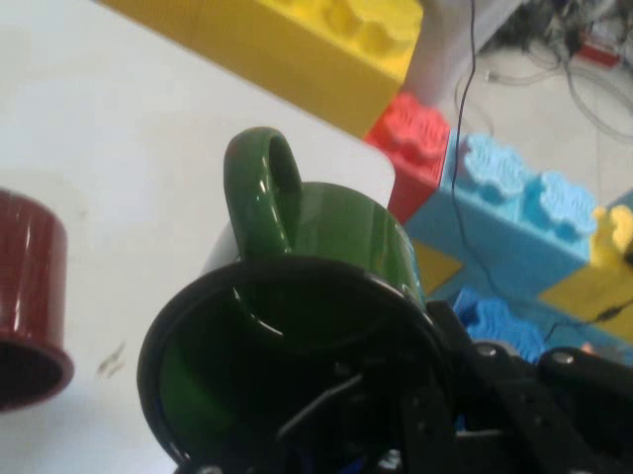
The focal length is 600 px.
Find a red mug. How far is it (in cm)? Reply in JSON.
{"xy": [28, 295], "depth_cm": 27.1}
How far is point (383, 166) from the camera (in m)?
0.587
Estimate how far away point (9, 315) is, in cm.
25.7
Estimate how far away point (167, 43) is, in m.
0.554
